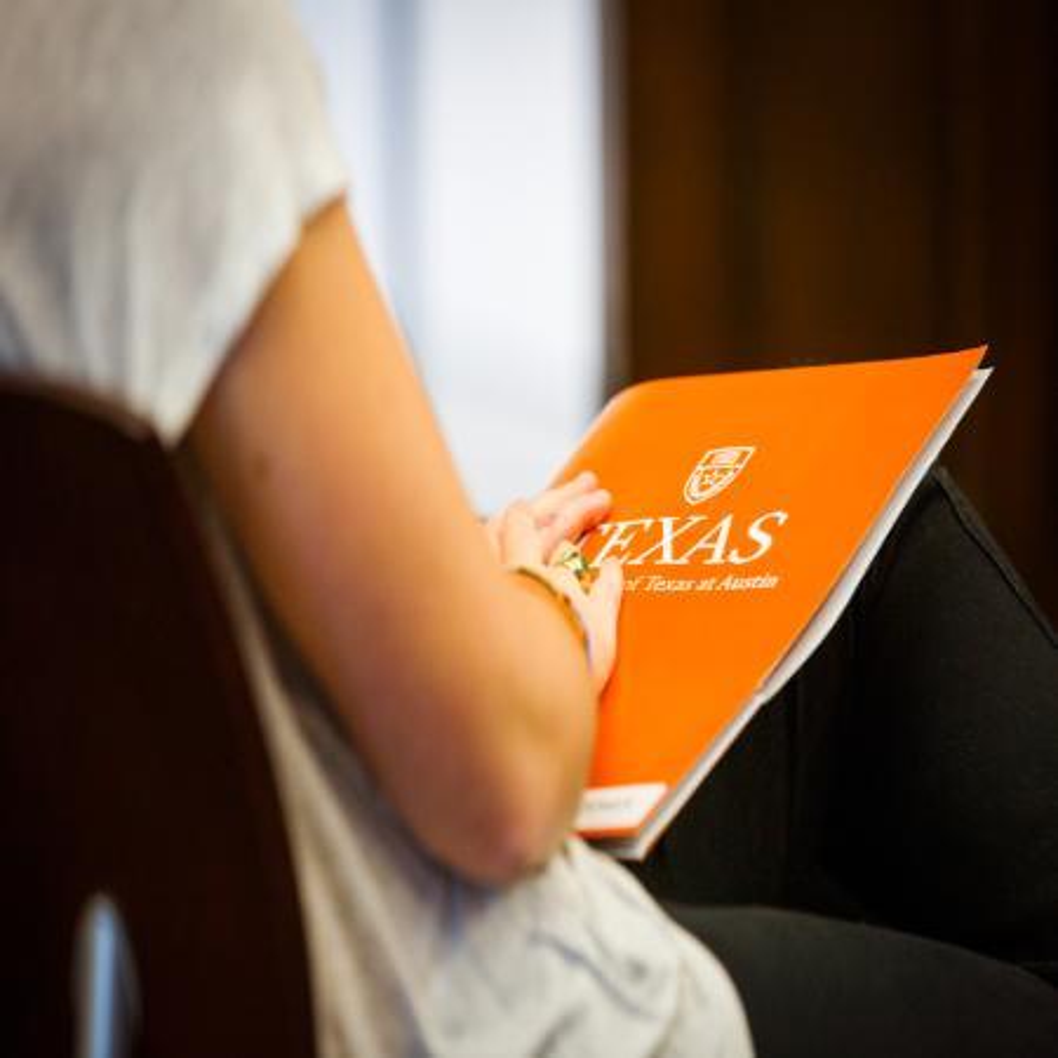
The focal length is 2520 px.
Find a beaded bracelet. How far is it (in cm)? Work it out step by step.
Position in the image: (563, 605)
Edge pixels: (527, 567), (591, 659)
Apparent size = sqrt((591 - 527)**2 + (659 - 567)**2) = 112 px
Physical size ~ 4.7 cm
Distance from the camera = focal length * physical size / apparent size = 2520 * 4.7 / 112 = 105.8 cm
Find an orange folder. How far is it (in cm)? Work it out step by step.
Position in the image: (739, 551)
Edge pixels: (579, 828), (847, 367)
Apparent size = sqrt((847 - 579)**2 + (828 - 367)**2) = 533 px
Physical size ~ 26.3 cm
Distance from the camera = focal length * physical size / apparent size = 2520 * 26.3 / 533 = 124.3 cm
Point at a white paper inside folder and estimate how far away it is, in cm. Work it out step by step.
Position in the image: (805, 640)
Edge pixels: (626, 856), (988, 367)
Apparent size = sqrt((988 - 626)**2 + (856 - 367)**2) = 608 px
Physical size ~ 28.7 cm
Distance from the camera = focal length * physical size / apparent size = 2520 * 28.7 / 608 = 119.0 cm
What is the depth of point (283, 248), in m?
0.925
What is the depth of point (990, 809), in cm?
128.9
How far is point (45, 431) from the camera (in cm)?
86.8
